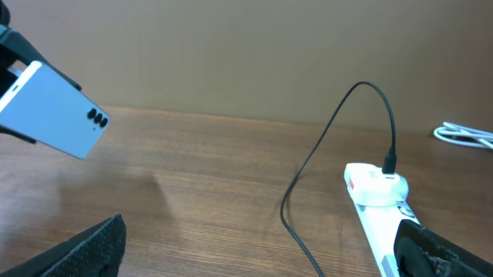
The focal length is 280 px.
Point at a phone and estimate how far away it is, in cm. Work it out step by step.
Position in the image: (41, 109)
Opposite edges: (33, 138), (75, 88)
Apparent size = sqrt((75 - 33)^2 + (138 - 88)^2) = 65 px
True size ≈ 6.7 cm
Depth = focal length * true size / apparent size = 280 * 6.7 / 65 = 28.9 cm
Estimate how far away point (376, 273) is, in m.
0.295
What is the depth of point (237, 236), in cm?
33.0
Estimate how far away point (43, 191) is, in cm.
38.5
